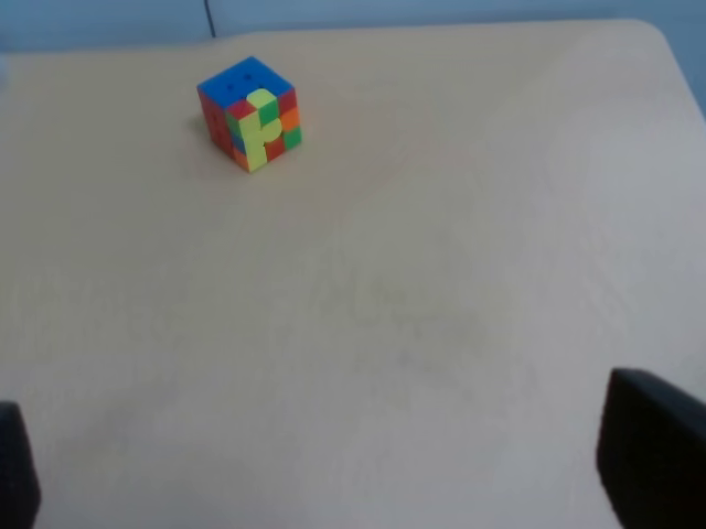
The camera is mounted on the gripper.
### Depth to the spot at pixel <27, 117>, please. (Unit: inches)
24.1 inches

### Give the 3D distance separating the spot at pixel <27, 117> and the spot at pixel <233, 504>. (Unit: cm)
42.0 centimetres

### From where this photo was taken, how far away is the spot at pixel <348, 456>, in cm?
40.4 centimetres

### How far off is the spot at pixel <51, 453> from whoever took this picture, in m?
0.410 metres

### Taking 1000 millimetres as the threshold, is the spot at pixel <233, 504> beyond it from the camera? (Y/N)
N

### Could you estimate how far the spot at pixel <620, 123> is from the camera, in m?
0.593 metres

